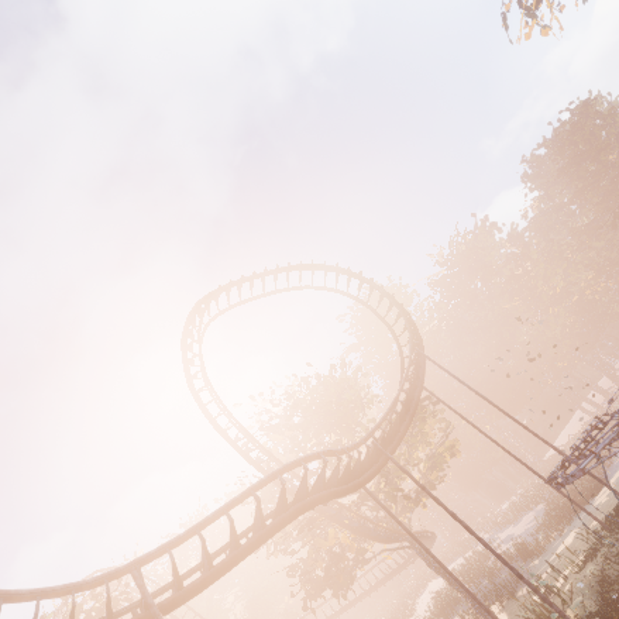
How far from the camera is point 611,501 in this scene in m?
26.3

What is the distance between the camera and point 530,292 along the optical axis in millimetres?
68020

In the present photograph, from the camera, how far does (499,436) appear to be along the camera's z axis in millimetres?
71716

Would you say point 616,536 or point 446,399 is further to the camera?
point 446,399

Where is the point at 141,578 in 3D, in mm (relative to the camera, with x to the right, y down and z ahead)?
(-4057, 6514, 10564)

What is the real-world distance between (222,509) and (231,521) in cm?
42

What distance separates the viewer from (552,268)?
71.1 meters

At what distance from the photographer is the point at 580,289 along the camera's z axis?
251 feet

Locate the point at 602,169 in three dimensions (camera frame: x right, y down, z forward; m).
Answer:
(37.65, -17.83, 60.18)

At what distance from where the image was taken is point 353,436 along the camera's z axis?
32927mm

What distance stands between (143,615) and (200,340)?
17.5 m

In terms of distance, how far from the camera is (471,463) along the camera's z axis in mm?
69100

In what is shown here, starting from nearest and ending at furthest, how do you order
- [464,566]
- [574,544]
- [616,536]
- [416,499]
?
[616,536] → [574,544] → [416,499] → [464,566]

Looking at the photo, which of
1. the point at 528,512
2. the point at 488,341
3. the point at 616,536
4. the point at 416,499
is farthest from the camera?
the point at 488,341

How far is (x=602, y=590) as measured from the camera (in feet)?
60.0

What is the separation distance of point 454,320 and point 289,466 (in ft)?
207

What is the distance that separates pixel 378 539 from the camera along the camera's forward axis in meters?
28.2

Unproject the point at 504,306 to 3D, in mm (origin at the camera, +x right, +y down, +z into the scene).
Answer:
(27906, -255, 66215)

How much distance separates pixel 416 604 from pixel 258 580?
3463 cm

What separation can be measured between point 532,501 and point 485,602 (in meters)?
21.4

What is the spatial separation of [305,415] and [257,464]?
30.0ft

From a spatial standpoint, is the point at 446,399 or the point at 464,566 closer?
the point at 464,566

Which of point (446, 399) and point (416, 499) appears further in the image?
point (446, 399)
